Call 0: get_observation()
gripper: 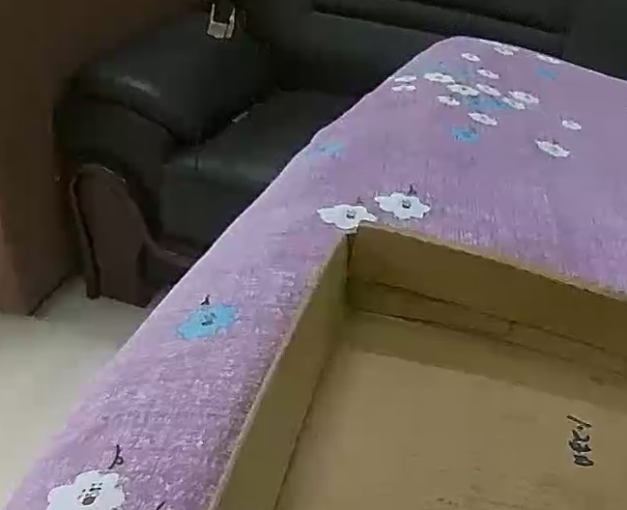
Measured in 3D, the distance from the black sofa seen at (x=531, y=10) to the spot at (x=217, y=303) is 131 centimetres.
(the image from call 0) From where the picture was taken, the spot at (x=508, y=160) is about 37 centimetres away.
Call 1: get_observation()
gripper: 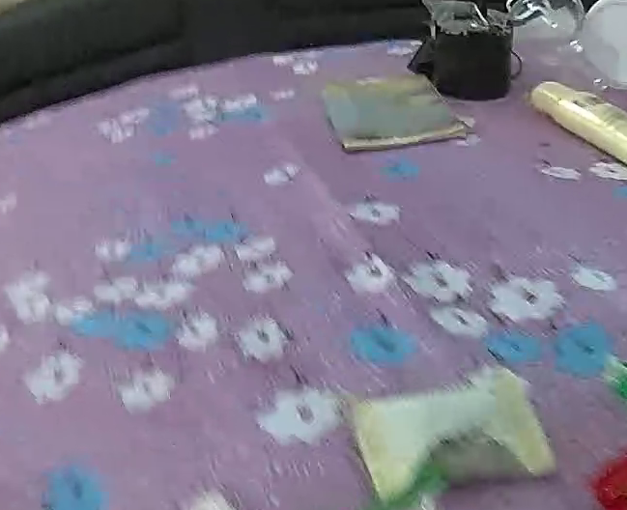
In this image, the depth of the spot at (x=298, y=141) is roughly 39 centimetres.
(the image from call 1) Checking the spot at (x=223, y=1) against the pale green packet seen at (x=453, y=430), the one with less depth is the pale green packet seen at (x=453, y=430).
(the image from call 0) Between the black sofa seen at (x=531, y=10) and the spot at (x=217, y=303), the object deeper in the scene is the black sofa seen at (x=531, y=10).
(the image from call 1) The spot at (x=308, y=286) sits 25 centimetres from the camera.
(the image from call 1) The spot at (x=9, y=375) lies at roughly 24 centimetres from the camera.
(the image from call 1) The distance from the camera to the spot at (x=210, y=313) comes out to 25 centimetres.
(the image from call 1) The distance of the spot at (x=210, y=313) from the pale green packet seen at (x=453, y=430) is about 12 centimetres.
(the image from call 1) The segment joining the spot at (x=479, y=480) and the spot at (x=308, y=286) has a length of 12 centimetres.
